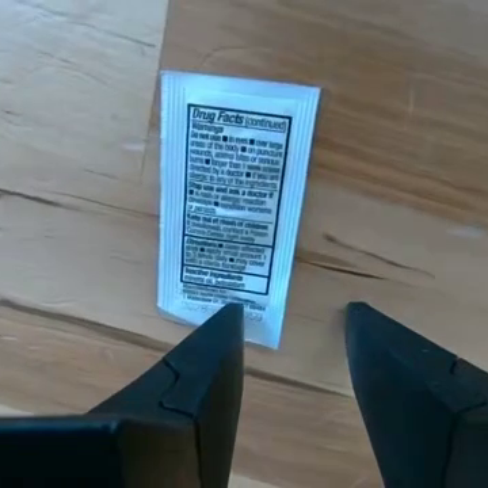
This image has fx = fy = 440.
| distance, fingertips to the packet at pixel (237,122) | 5 cm |
